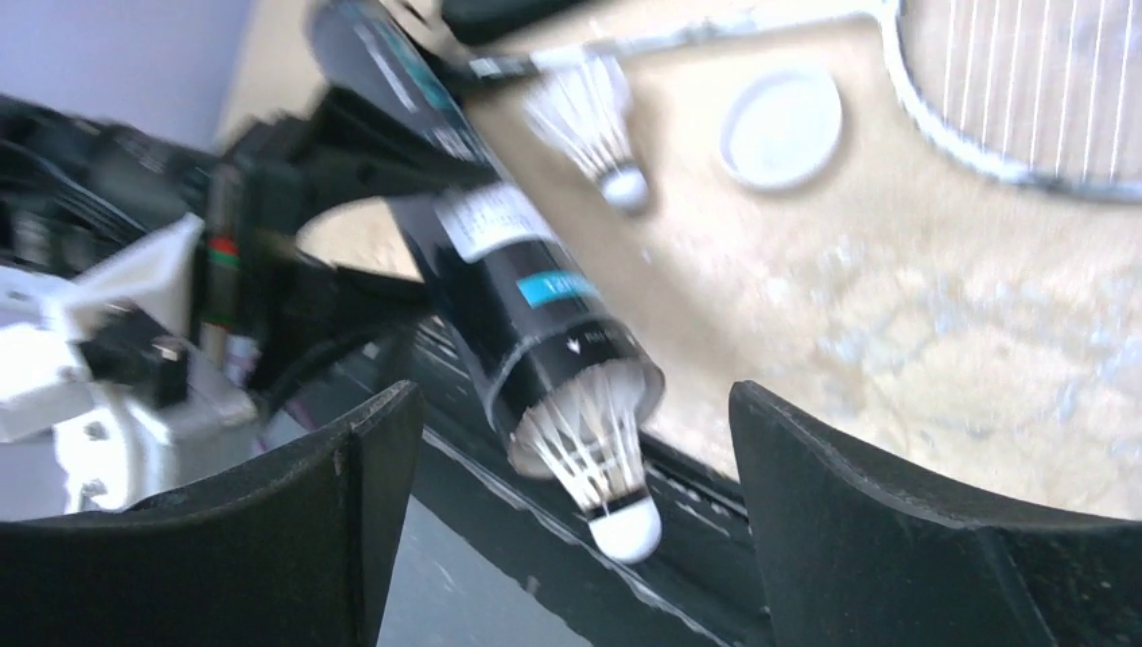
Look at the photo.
Input: How much jaw opening does the round white lid at pixel column 787, row 115 require, in centimeters? Format: JSON
Output: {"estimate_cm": 6.2}
Input: Give the depth of the white shuttlecock at pixel column 577, row 107 relative to the camera. (in centimeters) Format: JSON
Output: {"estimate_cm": 34.1}
Input: From this vantage point, how far off is the round white lid at pixel column 787, row 115, in centimeters? Format: JSON
Output: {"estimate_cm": 31.2}
